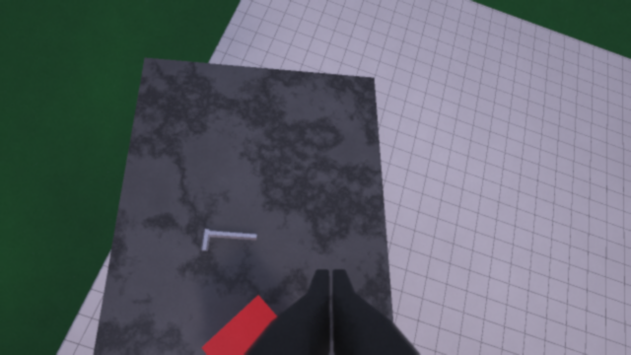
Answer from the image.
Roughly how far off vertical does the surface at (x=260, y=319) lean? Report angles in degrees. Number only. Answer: 90
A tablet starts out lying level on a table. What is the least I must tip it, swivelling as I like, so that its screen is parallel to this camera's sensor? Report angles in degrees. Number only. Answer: 24
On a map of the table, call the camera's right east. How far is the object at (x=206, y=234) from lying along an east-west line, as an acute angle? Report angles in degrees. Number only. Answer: 2
